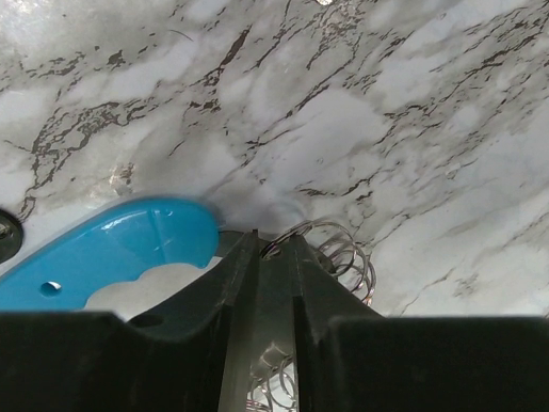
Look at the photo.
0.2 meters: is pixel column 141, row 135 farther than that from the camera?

No

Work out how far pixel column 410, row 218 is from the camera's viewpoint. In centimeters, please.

I'd estimate 17.1 centimeters.

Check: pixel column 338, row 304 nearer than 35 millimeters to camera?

No

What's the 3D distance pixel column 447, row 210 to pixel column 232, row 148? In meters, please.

It comes to 0.096 meters.

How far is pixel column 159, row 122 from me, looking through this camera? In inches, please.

Roughly 5.0 inches.

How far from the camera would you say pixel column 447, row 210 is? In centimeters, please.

It's roughly 17.3 centimeters from the lens.

